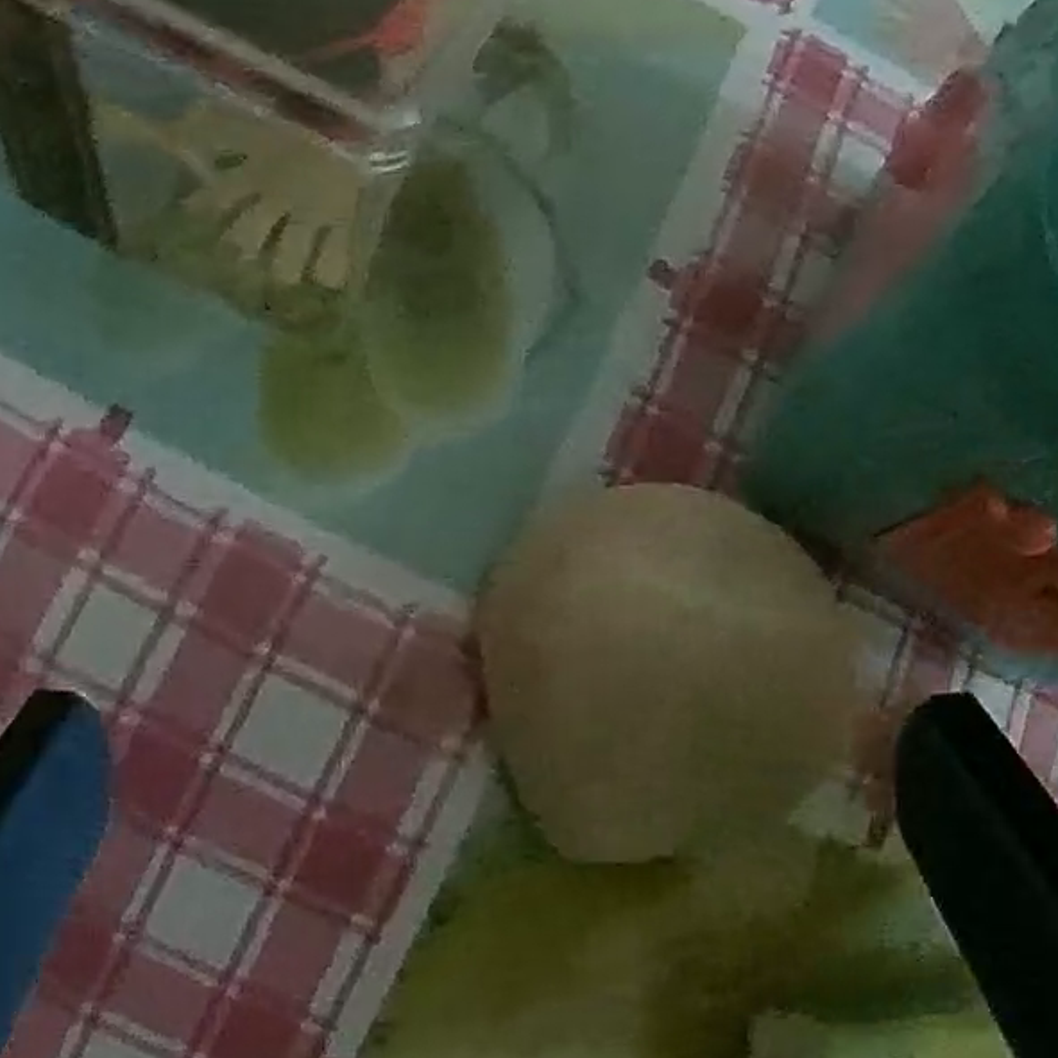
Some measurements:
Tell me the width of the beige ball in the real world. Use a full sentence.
Side to side, the width of the beige ball is about 4.9 cm.
